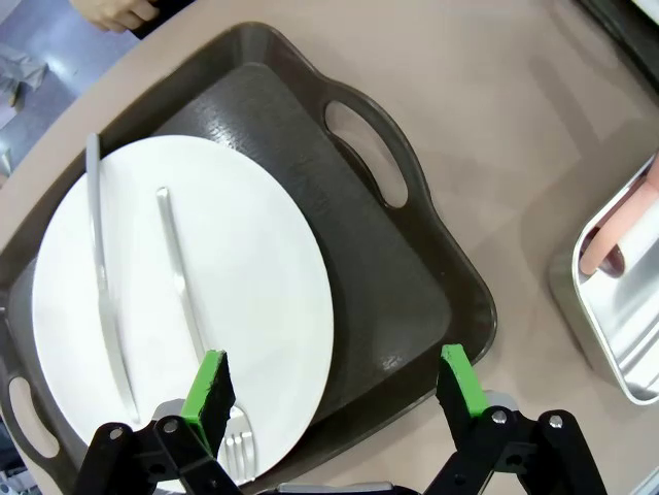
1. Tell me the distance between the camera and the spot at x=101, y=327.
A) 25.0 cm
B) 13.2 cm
A)
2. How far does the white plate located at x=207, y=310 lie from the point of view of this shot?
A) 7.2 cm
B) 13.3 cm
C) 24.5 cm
C)
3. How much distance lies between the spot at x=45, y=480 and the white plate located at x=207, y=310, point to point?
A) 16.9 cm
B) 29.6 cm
B)
